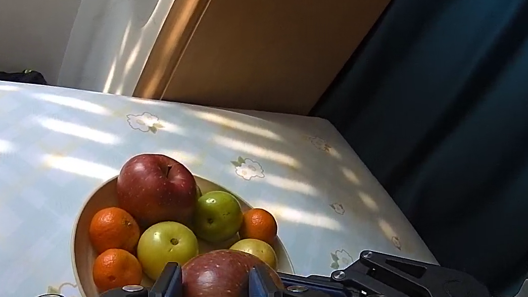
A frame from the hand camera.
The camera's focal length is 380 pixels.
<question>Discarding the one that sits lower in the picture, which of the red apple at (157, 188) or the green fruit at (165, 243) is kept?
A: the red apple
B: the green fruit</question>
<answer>A: the red apple</answer>
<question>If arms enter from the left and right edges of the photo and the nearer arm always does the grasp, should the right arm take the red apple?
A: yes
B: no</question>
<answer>B: no</answer>
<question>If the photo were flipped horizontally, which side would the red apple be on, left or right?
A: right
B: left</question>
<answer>A: right</answer>
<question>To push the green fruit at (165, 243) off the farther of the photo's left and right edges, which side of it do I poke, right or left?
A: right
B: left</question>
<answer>B: left</answer>
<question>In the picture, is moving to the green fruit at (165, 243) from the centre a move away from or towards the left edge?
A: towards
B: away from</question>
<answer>A: towards</answer>
